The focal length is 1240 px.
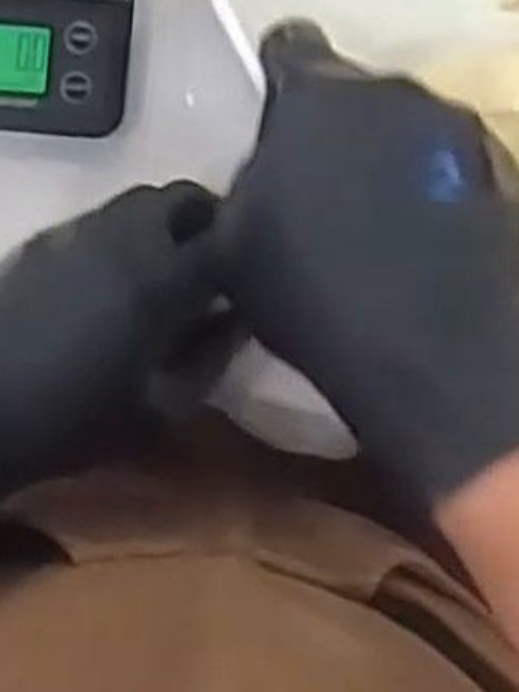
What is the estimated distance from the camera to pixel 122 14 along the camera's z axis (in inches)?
19.03

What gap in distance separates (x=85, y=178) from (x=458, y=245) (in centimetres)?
18.4

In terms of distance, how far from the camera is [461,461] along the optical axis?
1.108ft

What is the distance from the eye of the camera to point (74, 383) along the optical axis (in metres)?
0.414

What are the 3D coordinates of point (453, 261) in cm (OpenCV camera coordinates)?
(5.5, -2.4, 36.4)

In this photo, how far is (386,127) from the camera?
1.206ft

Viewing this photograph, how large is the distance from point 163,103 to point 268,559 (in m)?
0.190

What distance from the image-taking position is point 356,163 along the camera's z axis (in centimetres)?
36.5

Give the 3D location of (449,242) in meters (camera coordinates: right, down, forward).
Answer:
(0.054, -0.030, 0.366)

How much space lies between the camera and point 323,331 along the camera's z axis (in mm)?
353

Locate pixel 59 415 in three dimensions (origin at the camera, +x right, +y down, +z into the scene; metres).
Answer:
(-0.068, 0.023, 0.415)

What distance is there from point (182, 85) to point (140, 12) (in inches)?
1.34

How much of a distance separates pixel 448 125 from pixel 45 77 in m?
0.183

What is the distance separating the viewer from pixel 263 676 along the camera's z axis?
332 mm

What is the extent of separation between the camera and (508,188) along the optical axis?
0.377m

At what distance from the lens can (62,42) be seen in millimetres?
483
